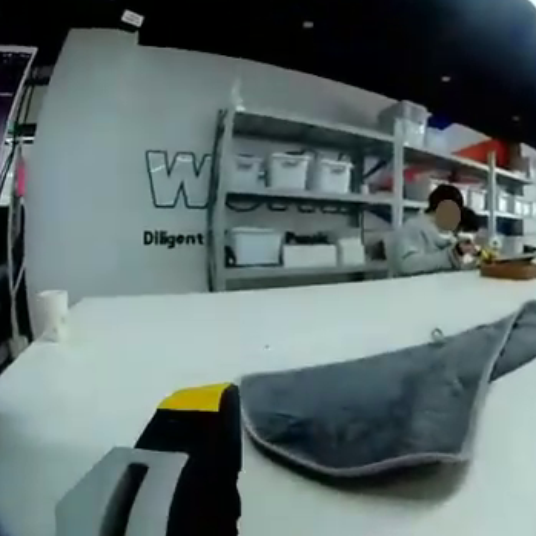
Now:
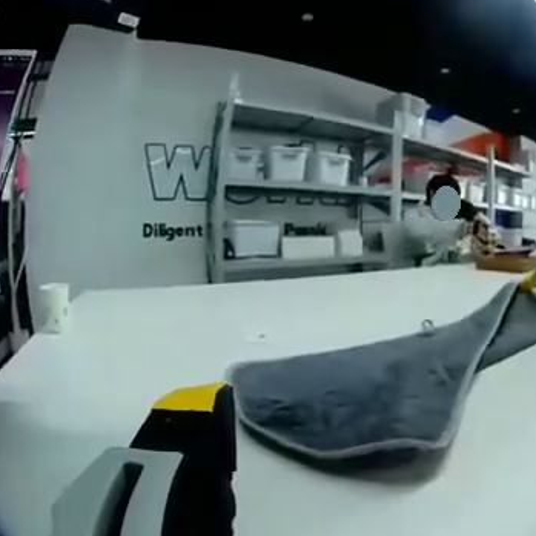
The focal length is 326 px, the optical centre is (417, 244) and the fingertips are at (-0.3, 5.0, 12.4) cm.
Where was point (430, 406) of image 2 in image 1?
[445, 418]
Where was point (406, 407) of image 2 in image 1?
[420, 420]
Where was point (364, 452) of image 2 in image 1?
[380, 469]
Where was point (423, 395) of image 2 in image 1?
[437, 407]
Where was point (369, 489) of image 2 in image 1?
[384, 506]
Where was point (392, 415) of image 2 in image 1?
[406, 429]
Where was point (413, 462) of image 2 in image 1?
[430, 477]
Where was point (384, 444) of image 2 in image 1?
[399, 460]
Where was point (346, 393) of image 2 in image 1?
[358, 408]
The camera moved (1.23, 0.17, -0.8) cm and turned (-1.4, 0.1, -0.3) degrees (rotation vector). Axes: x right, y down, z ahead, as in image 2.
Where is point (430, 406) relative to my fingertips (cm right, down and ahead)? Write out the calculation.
Same point in image 1: (445, 418)
Lens distortion: too large to triangulate
Estimated depth ≈ 29.8 cm
Right of the camera ≈ 1.3 cm
Down from the camera ≈ 16.2 cm
From the fingertips = (right, down, depth) − fingertips = (1.3, 16.2, 29.8) − (-0.3, 5.0, 12.4) = (1.6, 11.2, 17.4) cm
Between the fingers? no
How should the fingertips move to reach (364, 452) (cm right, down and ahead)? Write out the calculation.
Same point in image 1: (380, 469)
Lens distortion: too large to triangulate
Estimated depth ≈ 22.1 cm
Right of the camera ≈ -4.3 cm
Down from the camera ≈ 16.7 cm
From the fingertips = (right, down, depth) − fingertips = (-4.3, 16.7, 22.1) − (-0.3, 5.0, 12.4) = (-4.0, 11.7, 9.7) cm
Between the fingers? no
